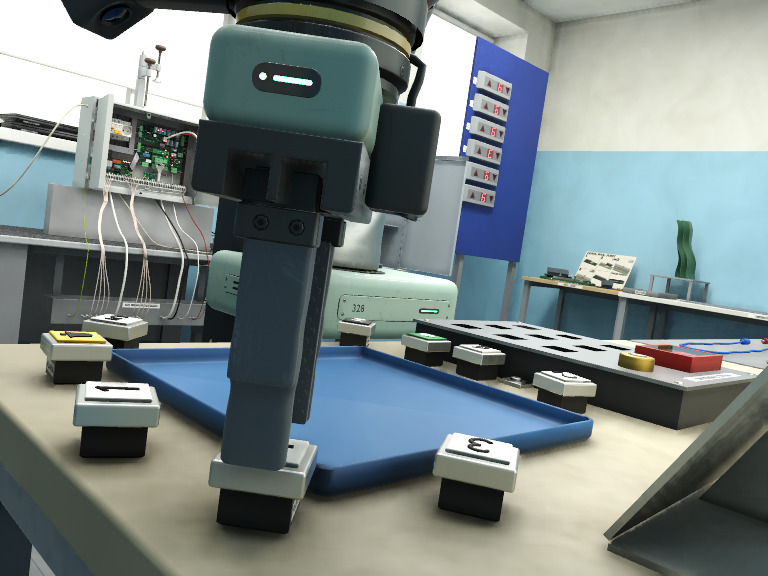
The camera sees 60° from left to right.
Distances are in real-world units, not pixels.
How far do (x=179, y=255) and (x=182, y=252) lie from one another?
24 mm

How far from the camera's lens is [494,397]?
483mm

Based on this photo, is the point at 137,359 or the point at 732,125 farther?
the point at 732,125

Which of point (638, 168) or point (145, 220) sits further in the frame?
point (638, 168)

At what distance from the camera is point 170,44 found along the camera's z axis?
379.6cm

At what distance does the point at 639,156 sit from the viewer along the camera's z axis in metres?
5.14

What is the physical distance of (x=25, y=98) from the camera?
10452 millimetres

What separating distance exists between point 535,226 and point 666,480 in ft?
18.68

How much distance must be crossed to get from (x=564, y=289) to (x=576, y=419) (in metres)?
5.21

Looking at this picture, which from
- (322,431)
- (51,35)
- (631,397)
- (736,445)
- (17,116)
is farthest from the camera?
(51,35)

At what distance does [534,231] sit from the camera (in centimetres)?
578.0

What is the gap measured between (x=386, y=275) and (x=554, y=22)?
217.17 inches

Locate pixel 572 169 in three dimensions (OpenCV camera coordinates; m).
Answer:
(1.585, -0.997, 5.548)

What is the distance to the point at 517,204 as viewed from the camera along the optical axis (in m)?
4.63

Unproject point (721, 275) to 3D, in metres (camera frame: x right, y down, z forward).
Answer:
(2.388, -0.088, 4.668)

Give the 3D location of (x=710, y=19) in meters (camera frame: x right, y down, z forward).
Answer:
(2.382, -1.959, 4.813)

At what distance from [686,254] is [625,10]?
82.16 inches

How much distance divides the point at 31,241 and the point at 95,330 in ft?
7.07

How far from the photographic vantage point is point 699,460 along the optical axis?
10.38 inches

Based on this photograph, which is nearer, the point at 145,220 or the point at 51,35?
the point at 145,220

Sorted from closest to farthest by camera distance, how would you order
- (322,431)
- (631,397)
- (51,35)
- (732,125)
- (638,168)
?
(322,431) → (631,397) → (51,35) → (732,125) → (638,168)

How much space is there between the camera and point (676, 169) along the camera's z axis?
493.1cm

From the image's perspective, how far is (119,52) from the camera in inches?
142.03
